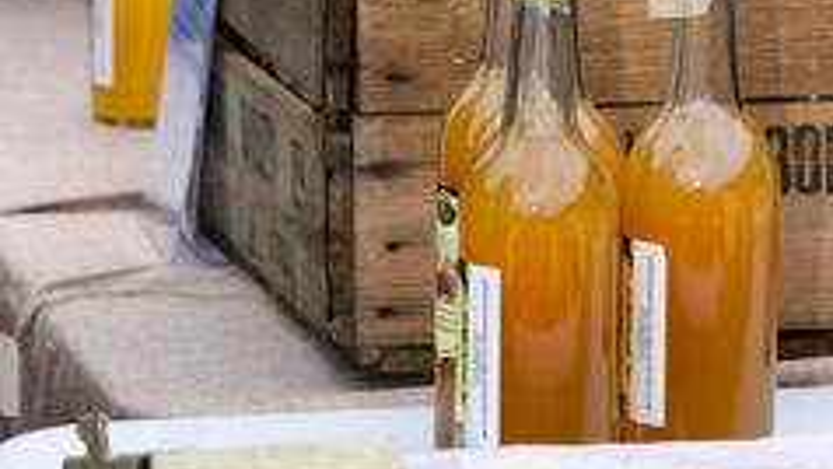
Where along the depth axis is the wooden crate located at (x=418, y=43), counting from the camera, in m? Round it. I'd estimate 2.67 metres.
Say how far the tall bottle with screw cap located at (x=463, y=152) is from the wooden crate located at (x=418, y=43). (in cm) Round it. Best guess: 18 centimetres.
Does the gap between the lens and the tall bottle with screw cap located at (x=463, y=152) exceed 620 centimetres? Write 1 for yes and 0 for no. 0
